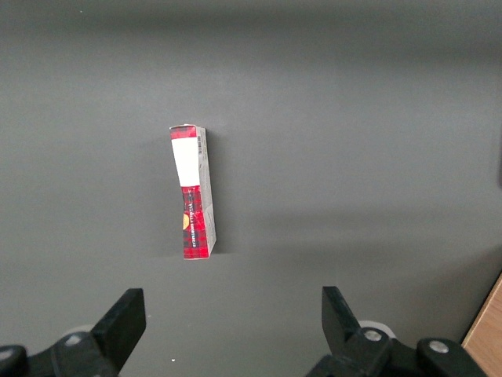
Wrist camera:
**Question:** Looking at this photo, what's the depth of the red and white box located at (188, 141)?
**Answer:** 44.0 centimeters

